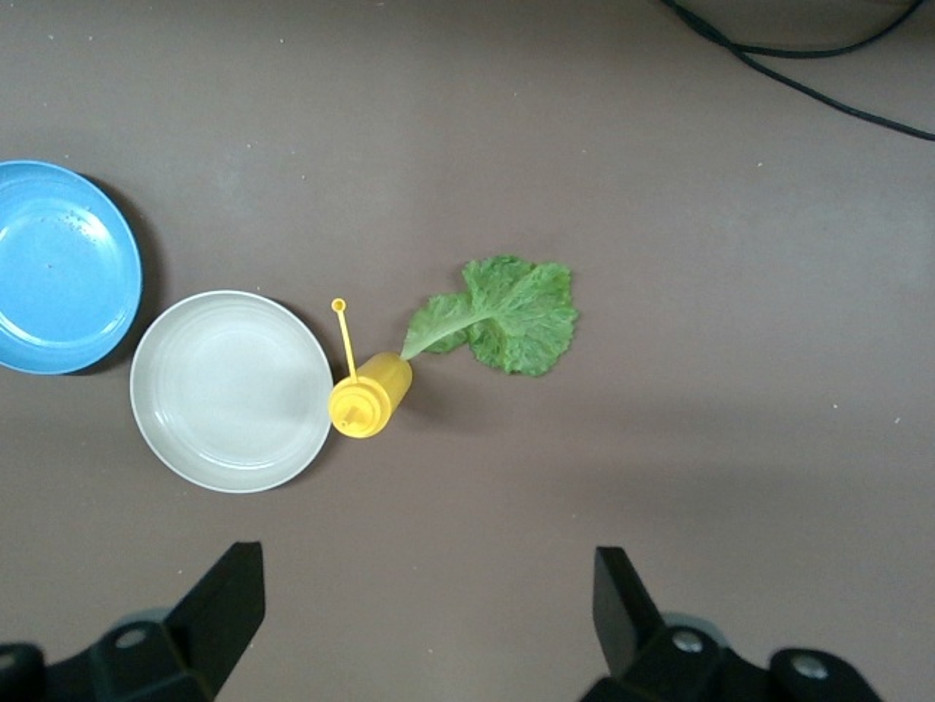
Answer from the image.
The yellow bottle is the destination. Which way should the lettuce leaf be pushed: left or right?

left

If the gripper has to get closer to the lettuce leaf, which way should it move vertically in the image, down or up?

up

